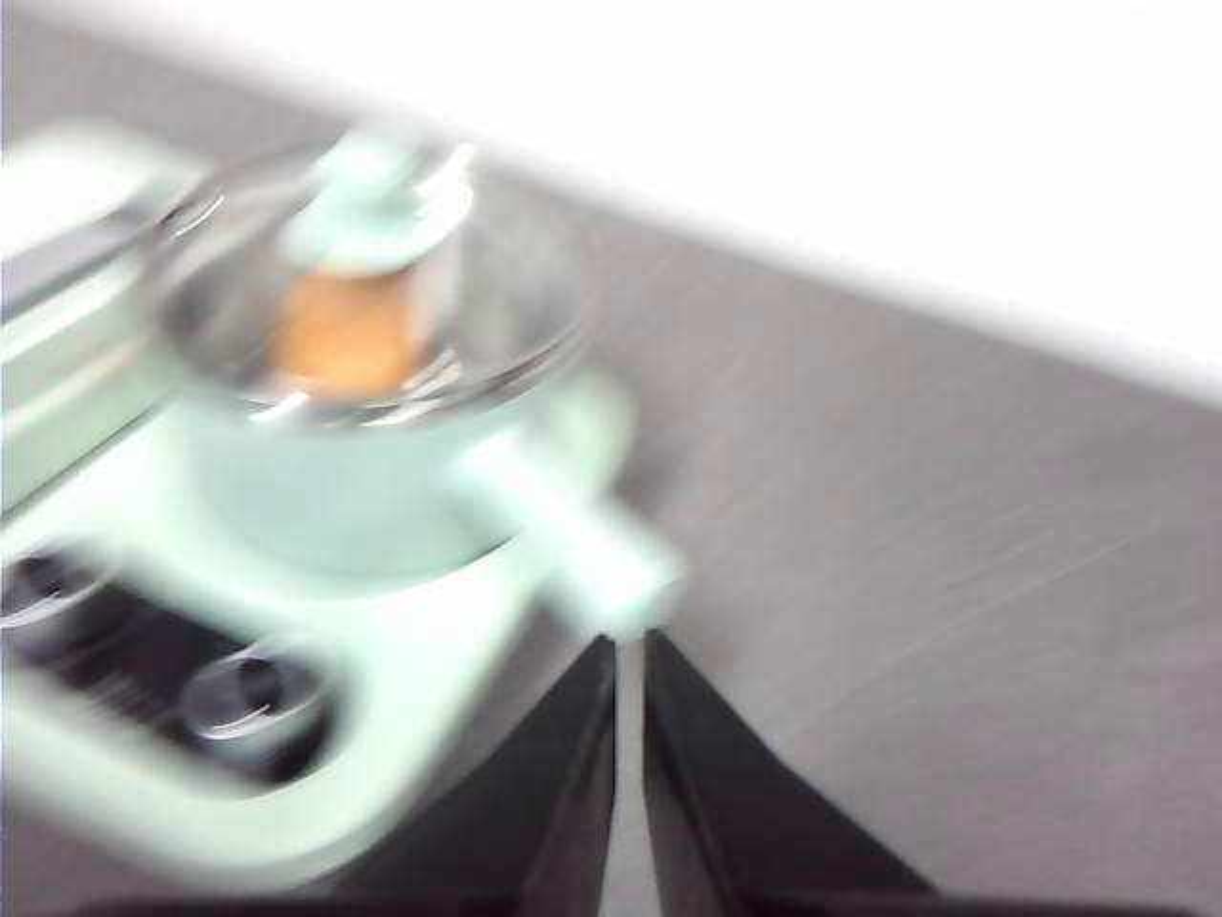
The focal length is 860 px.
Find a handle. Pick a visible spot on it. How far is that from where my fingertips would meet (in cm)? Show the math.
Where the fingertips would meet: pixel (633, 662), depth ≈ 12.3 cm
Handle: pixel (617, 577), depth ≈ 26.8 cm
Forward = object depth − fingertip depth = 26.8 − 12.3 = 14.5 cm
Right of the fingertips ≈ -0.4 cm
Down from the fingertips ≈ 0.8 cm
Distance = √(forward² + right² + down²) = √(14.5² + (-0.4)² + 0.8²) = 14.5 cm
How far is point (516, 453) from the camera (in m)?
0.301
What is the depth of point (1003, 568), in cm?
47.5
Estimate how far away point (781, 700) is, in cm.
39.0
